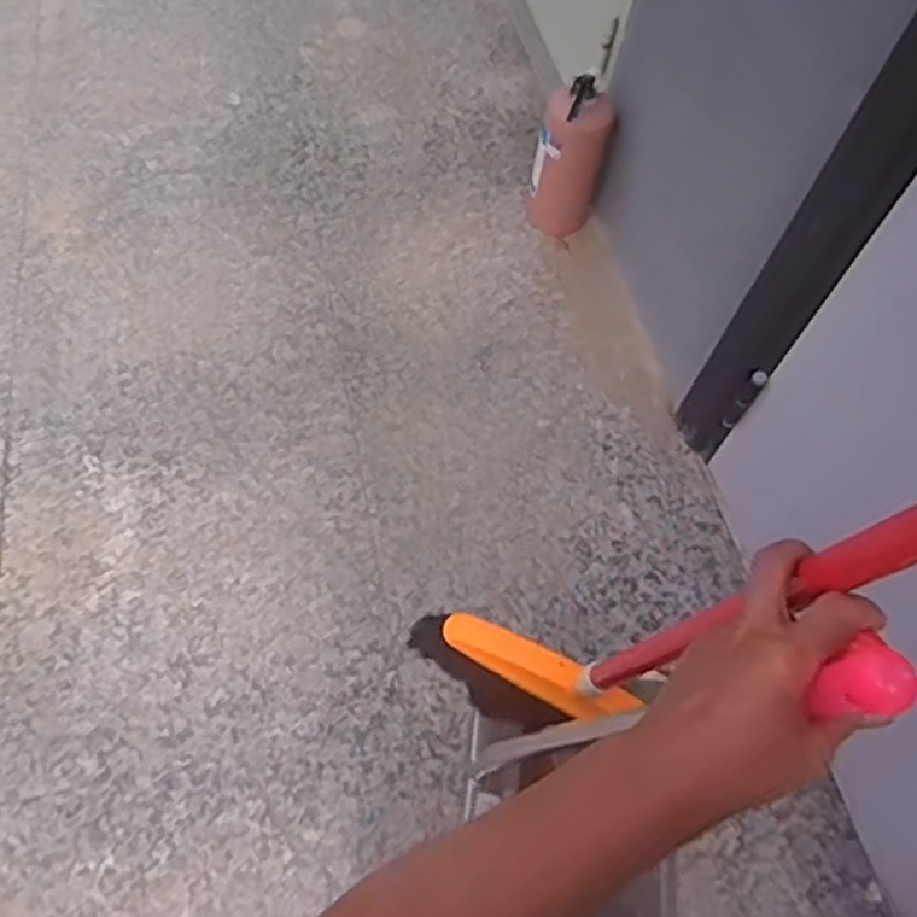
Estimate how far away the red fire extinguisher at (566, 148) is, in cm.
173.9
